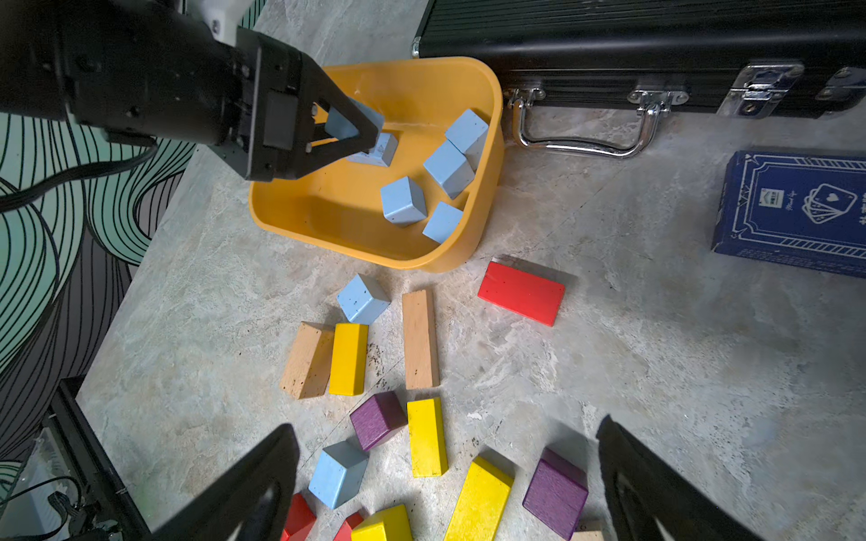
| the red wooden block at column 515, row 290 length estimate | 2 inches |
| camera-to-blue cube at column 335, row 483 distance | 9 inches |
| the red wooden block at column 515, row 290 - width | 1 inch |
